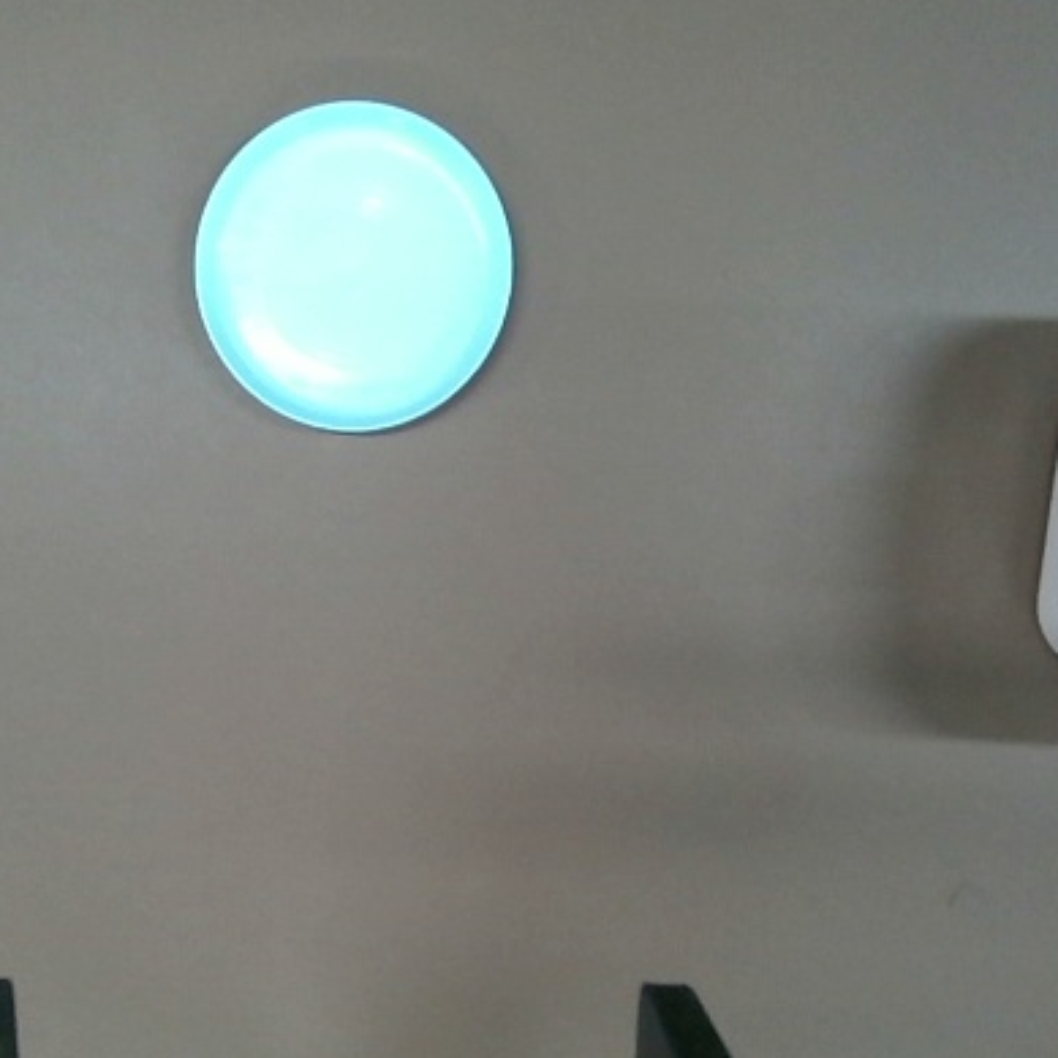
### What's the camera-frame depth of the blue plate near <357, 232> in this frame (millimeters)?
The depth is 619 millimeters.

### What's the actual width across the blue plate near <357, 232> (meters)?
I'd estimate 0.184 meters.

